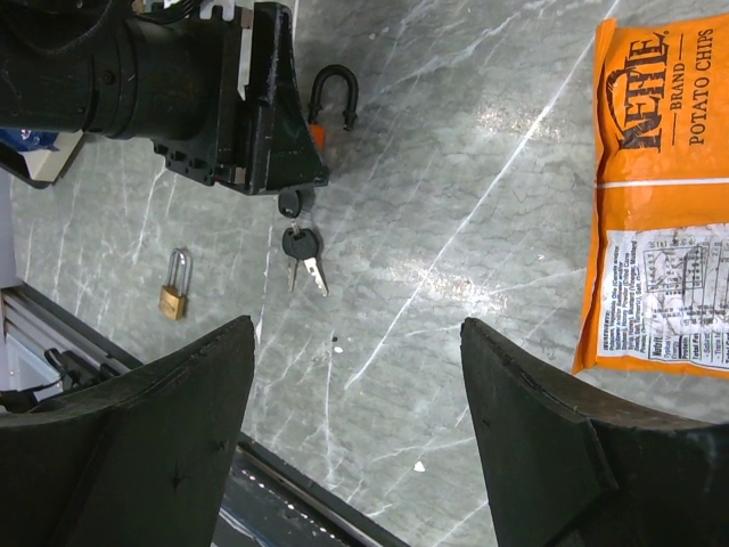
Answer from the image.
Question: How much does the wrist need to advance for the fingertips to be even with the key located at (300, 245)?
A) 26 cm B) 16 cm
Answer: B

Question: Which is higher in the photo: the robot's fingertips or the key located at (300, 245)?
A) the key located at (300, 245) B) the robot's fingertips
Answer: A

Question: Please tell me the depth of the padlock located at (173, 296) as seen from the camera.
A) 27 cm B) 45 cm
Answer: B

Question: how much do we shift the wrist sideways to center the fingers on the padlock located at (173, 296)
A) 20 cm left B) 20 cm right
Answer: A

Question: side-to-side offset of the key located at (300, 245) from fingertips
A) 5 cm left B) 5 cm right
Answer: A

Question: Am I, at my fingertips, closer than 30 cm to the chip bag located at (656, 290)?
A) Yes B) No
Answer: A

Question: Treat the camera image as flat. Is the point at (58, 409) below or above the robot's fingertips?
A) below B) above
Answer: A

